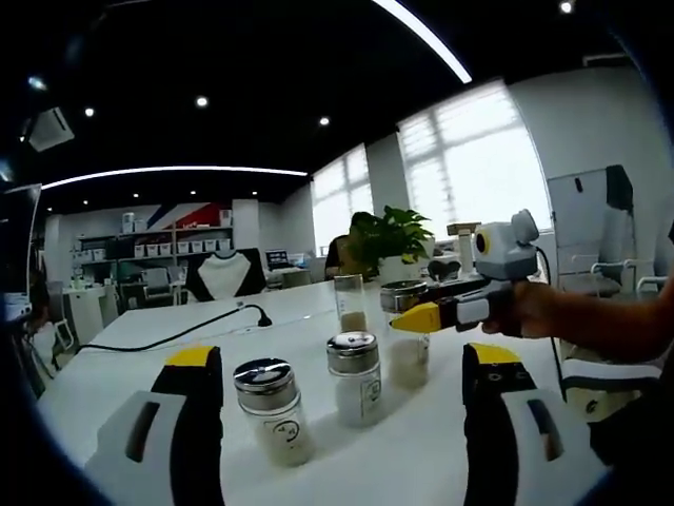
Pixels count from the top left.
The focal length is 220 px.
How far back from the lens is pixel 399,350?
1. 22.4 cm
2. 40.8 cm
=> 1
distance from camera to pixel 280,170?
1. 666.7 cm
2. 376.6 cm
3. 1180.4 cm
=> 2
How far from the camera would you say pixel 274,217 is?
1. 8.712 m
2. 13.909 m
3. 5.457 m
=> 3
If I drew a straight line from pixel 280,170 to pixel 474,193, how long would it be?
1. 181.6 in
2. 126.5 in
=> 2
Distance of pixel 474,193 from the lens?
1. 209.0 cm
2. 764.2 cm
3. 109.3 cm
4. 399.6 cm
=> 1
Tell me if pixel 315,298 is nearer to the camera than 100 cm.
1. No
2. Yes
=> 2
